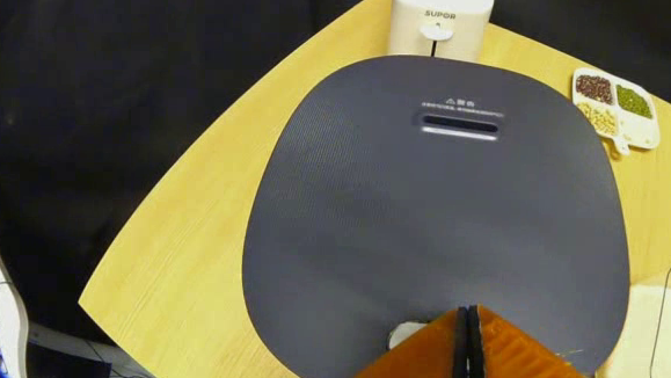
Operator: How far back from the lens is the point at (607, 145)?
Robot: Approximately 36.9 cm
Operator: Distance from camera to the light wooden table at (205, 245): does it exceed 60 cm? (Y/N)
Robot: N
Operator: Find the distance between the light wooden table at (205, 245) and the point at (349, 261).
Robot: Approximately 23.9 cm
